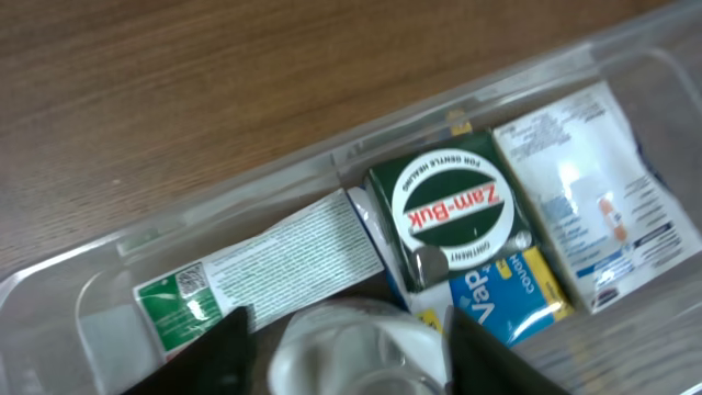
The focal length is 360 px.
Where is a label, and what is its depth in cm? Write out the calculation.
Position in the image: (274, 273)
Opposite edges: (153, 329), (363, 229)
Size in the image = sqrt((363 - 153)^2 + (329 - 229)^2) = 233 px
Physical size: about 11.5 cm
Depth = focal length * physical size / size in the image = 360 * 11.5 / 233 = 17.8 cm
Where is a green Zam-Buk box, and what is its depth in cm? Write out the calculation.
Position in the image: (454, 225)
Opposite edges: (385, 233), (512, 183)
Size in the image = sqrt((512 - 385)^2 + (233 - 183)^2) = 136 px
Physical size: about 6.3 cm
Depth = focal length * physical size / size in the image = 360 * 6.3 / 136 = 16.7 cm
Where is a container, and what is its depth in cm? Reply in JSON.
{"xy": [74, 294], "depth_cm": 20.9}
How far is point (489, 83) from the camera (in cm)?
23.9
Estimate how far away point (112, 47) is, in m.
0.232
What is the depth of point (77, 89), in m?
0.227
